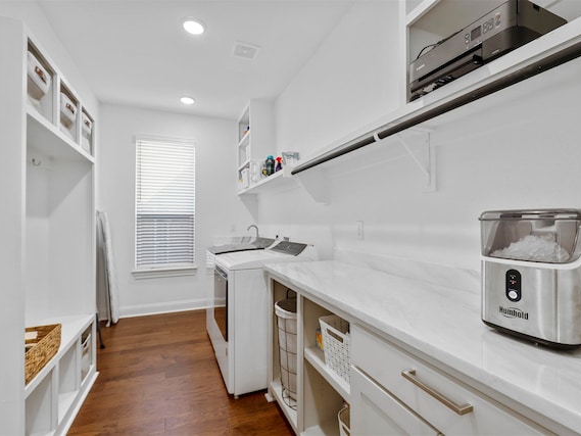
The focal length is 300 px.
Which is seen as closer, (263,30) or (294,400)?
(294,400)

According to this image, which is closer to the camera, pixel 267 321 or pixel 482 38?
pixel 482 38

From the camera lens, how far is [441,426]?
0.69m

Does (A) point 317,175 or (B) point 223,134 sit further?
(B) point 223,134

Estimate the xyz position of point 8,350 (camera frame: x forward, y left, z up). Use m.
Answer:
(1.23, 1.11, -0.52)

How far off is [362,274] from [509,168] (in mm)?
840

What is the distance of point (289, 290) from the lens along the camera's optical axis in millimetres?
2093

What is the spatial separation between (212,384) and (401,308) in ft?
5.85

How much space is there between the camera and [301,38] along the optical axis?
245cm

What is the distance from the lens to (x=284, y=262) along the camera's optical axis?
209 centimetres

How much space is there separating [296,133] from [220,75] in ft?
3.13

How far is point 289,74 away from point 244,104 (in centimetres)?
96

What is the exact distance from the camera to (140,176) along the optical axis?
12.9ft

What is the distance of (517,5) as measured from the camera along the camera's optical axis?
738mm

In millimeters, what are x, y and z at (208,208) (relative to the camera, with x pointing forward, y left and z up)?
(4196, 1117, 125)

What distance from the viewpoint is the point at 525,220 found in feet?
2.36

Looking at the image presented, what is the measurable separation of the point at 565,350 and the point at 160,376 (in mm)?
2503

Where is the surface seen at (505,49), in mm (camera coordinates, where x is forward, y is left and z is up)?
(758, -552, 431)

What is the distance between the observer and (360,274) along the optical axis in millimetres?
1634

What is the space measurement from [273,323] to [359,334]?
111cm

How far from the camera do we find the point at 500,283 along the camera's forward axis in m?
0.73

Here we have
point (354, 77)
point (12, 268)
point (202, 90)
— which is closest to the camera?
point (12, 268)

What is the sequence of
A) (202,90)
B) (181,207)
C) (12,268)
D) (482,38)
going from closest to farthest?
(482,38), (12,268), (202,90), (181,207)
